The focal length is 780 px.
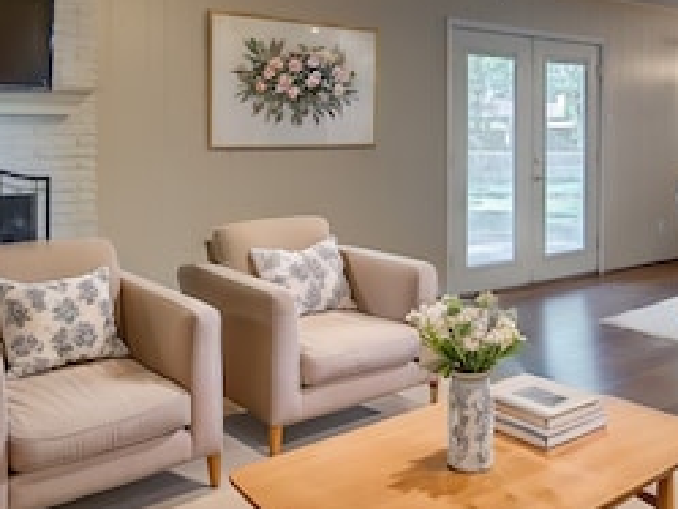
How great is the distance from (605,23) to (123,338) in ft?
16.8

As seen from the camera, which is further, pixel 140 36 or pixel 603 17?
pixel 603 17

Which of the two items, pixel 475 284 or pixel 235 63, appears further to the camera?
pixel 475 284

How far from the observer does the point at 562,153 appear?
6.44m

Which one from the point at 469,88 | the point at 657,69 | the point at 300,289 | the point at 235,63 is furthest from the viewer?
the point at 657,69

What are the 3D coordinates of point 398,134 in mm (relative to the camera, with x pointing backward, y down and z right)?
(-5282, -842, 421)

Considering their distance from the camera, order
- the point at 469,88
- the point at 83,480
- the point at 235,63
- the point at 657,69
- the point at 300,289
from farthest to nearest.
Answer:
1. the point at 657,69
2. the point at 469,88
3. the point at 235,63
4. the point at 300,289
5. the point at 83,480

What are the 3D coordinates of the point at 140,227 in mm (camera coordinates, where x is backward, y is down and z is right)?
(-4319, -175, -1064)

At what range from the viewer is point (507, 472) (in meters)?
2.17

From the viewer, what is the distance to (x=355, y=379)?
340 cm

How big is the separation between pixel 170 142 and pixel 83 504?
2.04 metres

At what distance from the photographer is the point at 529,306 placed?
5.67 meters

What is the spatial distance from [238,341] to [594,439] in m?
1.51

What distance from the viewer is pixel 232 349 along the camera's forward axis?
132 inches

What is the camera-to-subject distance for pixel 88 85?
3928 millimetres

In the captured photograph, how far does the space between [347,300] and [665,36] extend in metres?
5.00

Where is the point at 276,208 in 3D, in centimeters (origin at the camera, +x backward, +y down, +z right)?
(-481, -31, -37)

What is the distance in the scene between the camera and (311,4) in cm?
472

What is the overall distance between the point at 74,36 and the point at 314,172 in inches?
65.9

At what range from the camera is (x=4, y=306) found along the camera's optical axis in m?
2.91

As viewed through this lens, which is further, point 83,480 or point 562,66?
point 562,66

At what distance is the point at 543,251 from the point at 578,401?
164 inches

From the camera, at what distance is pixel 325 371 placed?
3264 millimetres
